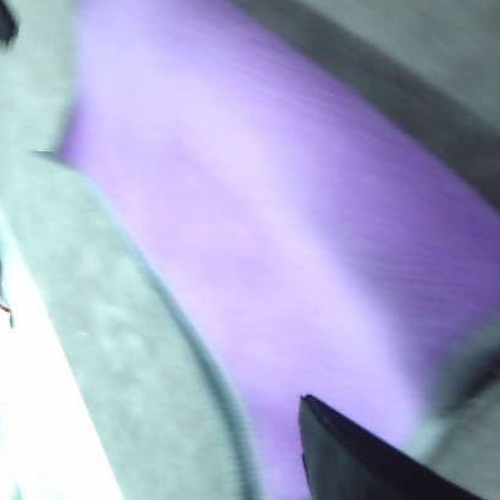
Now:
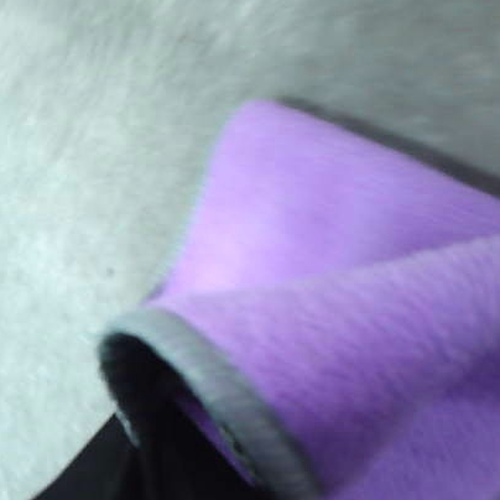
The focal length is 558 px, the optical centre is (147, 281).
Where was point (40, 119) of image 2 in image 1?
out of view
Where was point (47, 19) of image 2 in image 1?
out of view
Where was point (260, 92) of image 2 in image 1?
out of view
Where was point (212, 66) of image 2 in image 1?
out of view
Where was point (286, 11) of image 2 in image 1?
out of view
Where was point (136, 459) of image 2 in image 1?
on the gripper
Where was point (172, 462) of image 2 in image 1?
on the gripper
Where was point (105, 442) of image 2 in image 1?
on the gripper
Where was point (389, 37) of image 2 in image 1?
out of view
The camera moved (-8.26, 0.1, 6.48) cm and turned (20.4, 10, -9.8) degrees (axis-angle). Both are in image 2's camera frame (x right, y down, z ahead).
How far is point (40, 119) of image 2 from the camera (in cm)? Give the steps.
Same point in image 1: out of view, so can't triangulate
Depth ≈ 39.6 cm
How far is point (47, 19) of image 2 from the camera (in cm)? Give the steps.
Same point in image 1: out of view, so can't triangulate
Depth ≈ 42.9 cm
